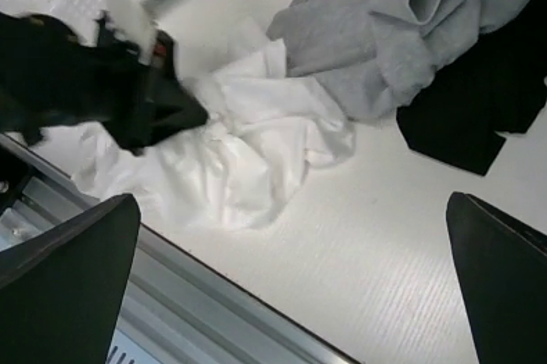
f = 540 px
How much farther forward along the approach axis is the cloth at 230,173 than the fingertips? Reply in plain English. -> Looking down the gripper's axis, the fingertips are behind the cloth at 230,173 by 228 millimetres.
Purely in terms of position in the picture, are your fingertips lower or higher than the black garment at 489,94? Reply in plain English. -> The fingertips are lower in the picture.
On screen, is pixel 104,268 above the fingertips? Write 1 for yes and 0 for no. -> 0.
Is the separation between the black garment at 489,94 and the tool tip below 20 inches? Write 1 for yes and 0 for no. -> 1
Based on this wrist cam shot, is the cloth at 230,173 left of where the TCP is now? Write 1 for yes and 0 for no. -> 1
